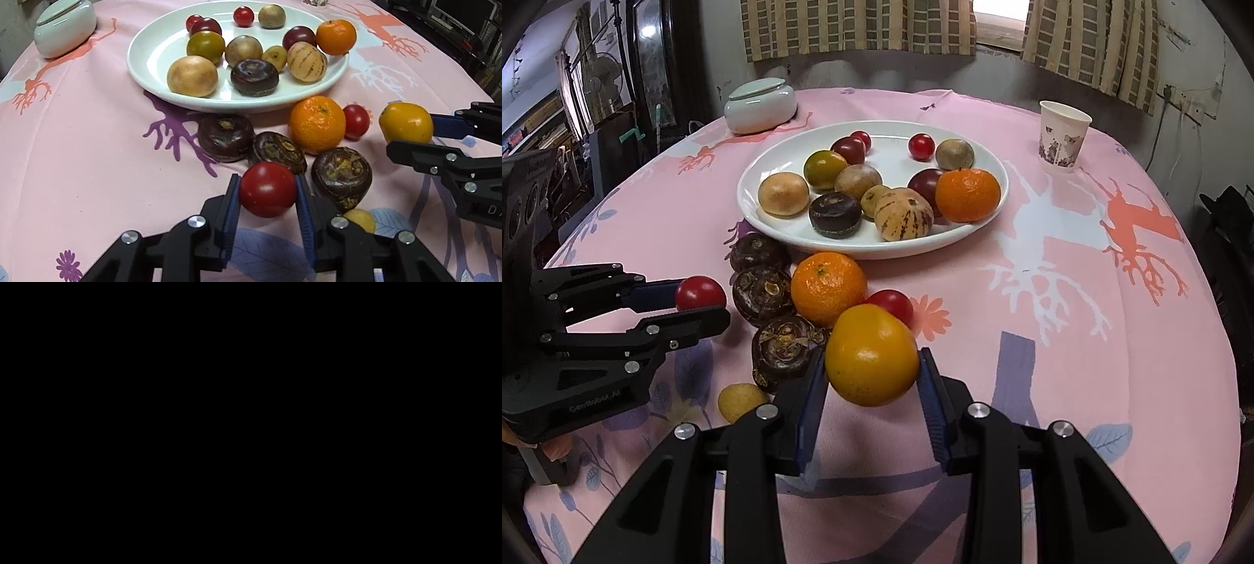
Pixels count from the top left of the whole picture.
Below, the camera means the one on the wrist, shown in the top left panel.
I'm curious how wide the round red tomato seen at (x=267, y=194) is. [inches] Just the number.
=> 1.1
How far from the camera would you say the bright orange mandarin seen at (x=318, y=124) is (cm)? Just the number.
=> 15.8
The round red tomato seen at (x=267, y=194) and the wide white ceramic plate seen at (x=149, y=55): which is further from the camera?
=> wide white ceramic plate
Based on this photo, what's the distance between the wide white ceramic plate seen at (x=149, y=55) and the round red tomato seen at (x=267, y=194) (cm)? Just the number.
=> 22.4
